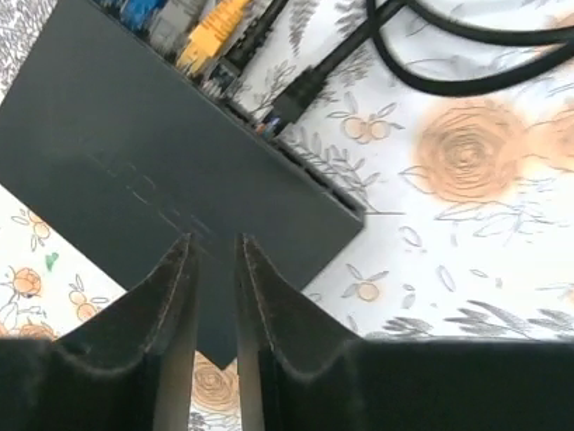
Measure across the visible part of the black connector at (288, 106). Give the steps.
True span ≈ 3.4 cm
Opposite edges: (261, 135), (320, 75)
Span in pixels = sqrt((320 - 261)^2 + (135 - 75)^2) = 84 px
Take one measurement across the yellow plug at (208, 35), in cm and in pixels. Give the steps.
True span ≈ 3.3 cm
Opposite edges: (184, 70), (232, 3)
Span in pixels = sqrt((232 - 184)^2 + (70 - 3)^2) = 82 px
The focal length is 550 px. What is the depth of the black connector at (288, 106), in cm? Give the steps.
Depth = focal length * true span / span in pixels = 550 * 3.4 / 84 = 22.3 cm
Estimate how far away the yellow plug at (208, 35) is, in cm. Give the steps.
Depth = focal length * true span / span in pixels = 550 * 3.3 / 82 = 22.1 cm
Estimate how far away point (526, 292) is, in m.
0.23
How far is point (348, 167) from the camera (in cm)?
24.0
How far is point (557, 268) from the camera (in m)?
0.23
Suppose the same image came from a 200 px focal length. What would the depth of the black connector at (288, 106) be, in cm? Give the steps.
Depth = focal length * true span / span in pixels = 200 * 3.4 / 84 = 8.1 cm
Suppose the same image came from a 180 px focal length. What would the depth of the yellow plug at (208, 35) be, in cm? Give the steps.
Depth = focal length * true span / span in pixels = 180 * 3.3 / 82 = 7.2 cm
